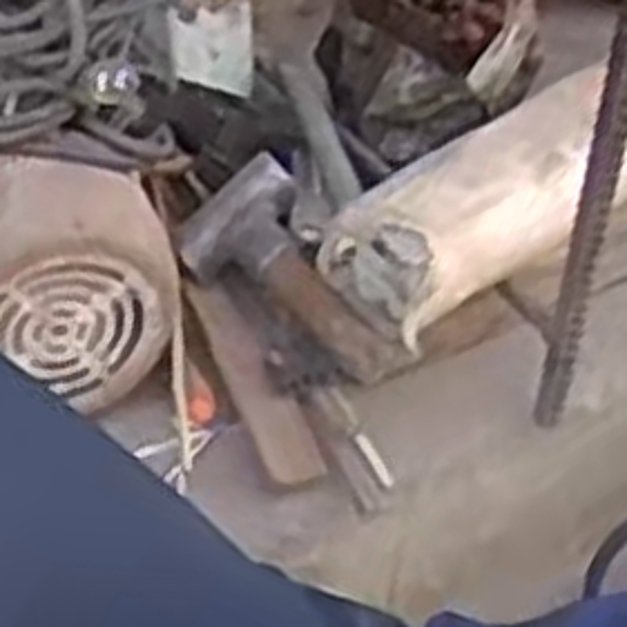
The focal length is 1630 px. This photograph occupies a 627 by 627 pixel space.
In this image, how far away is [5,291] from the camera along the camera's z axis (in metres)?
0.973

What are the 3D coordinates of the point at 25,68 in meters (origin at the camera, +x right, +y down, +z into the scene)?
(-0.172, -0.146, 0.971)

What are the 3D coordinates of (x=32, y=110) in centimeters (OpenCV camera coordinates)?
(-17.1, -12.3, 98.7)

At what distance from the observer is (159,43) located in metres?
1.233

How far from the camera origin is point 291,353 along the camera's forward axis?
41.99 inches

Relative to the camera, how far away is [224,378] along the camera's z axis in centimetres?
108.3

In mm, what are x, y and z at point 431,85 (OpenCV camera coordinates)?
(81, -157, 1152)

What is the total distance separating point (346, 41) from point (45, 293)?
1.159ft

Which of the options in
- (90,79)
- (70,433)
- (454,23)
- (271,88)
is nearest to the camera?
(70,433)

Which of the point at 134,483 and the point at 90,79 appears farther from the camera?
the point at 90,79

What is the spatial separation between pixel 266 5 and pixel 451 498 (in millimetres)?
562

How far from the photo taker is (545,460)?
1.132 meters

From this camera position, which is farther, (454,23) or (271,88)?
(271,88)

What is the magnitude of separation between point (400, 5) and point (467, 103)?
0.083 metres

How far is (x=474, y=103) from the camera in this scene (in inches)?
45.46

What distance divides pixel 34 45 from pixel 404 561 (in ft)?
1.422

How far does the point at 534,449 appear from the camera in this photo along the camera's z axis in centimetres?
111.7

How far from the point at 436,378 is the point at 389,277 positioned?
5.41 inches

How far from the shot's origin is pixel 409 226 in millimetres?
1009

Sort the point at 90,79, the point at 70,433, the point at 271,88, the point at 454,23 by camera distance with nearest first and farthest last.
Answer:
1. the point at 70,433
2. the point at 90,79
3. the point at 454,23
4. the point at 271,88

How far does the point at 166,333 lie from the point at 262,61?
32.5 centimetres

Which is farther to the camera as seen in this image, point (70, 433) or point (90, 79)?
point (90, 79)

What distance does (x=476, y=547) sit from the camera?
1160 mm
